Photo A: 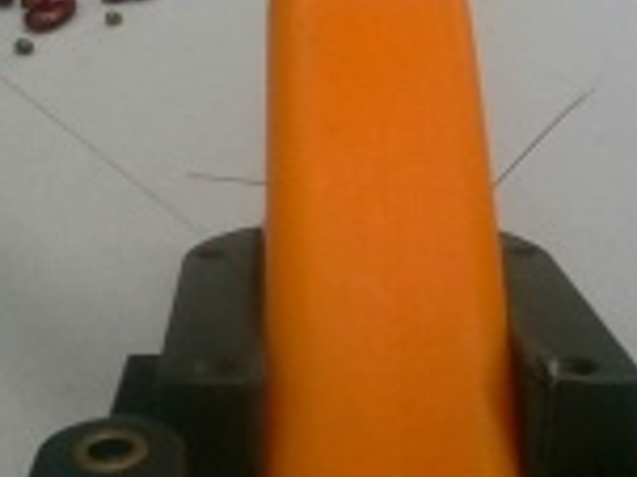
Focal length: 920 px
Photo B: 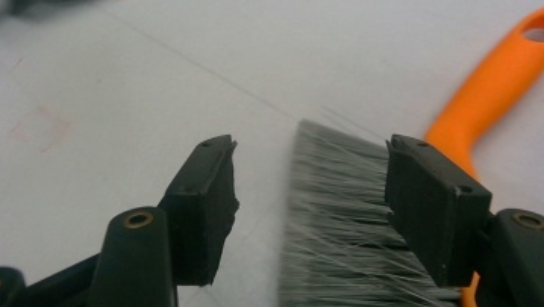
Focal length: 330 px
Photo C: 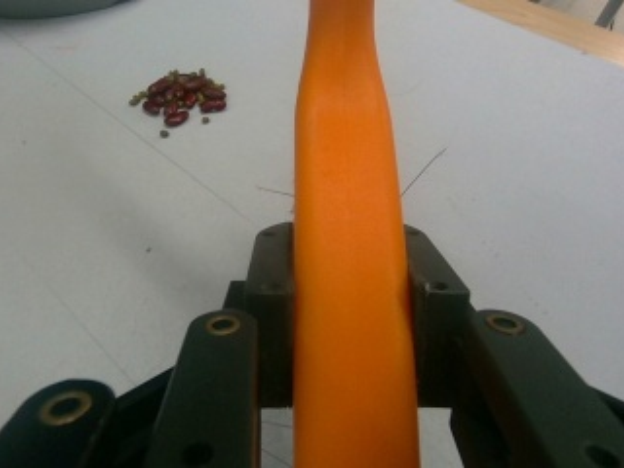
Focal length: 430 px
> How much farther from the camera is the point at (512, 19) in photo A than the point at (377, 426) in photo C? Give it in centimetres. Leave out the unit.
20.9
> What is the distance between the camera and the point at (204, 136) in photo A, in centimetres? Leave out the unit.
24.3
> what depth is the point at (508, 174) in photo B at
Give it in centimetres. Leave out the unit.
14.2
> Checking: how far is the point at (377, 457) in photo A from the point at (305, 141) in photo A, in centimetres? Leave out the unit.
3.3
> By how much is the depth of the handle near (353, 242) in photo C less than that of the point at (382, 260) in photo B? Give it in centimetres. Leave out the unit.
5.1
